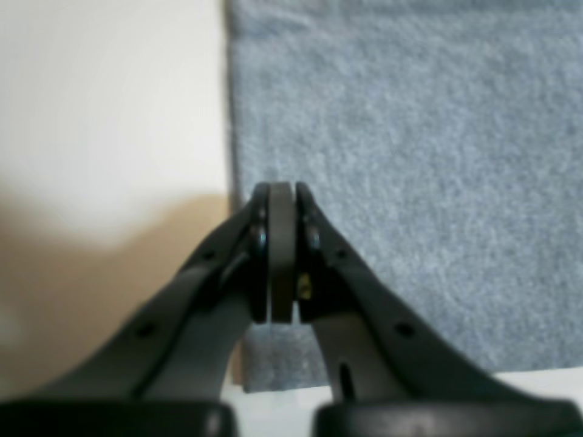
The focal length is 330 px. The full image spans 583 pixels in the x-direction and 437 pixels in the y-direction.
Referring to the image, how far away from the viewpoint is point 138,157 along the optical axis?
0.496 feet

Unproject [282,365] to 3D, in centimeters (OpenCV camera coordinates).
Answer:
(-0.5, 6.7, 15.0)

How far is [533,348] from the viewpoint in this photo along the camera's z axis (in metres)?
0.149

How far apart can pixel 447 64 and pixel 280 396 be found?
0.167 metres

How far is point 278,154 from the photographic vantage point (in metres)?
0.152

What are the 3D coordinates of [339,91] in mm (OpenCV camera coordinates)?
(21, -57, 150)

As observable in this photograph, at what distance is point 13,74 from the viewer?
0.155 metres

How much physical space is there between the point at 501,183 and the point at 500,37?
0.065 m

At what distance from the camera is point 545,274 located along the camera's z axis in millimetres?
149

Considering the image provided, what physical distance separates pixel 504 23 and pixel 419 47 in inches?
1.60

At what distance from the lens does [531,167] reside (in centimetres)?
14.9

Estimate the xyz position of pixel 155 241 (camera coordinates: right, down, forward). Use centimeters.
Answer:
(-6.3, 1.0, 15.0)

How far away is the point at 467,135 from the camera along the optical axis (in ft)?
0.495

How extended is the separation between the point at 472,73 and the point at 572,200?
0.071 m

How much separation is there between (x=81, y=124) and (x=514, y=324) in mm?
220

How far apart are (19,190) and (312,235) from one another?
0.153m

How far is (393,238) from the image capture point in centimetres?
15.2

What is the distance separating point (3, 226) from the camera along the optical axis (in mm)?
156
